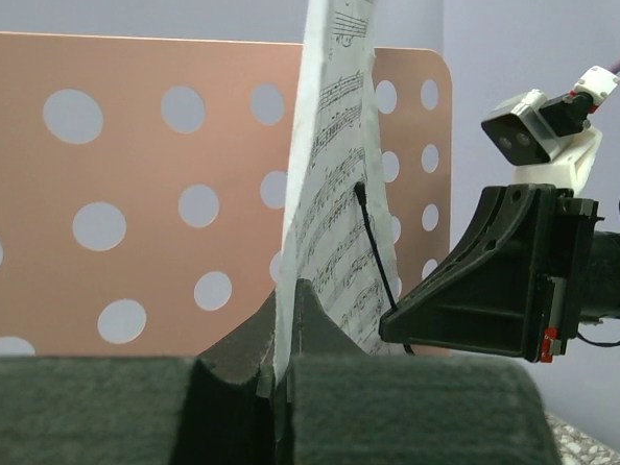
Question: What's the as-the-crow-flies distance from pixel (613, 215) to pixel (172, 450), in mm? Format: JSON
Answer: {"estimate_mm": 798}

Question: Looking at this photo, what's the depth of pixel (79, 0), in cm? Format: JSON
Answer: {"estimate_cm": 50.7}

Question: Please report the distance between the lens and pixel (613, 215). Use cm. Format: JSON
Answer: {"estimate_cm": 65.1}

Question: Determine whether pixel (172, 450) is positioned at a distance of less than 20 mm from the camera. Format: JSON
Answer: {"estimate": false}

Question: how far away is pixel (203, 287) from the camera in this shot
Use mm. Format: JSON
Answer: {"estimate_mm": 236}

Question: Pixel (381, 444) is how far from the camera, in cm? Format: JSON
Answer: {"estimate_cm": 2.9}

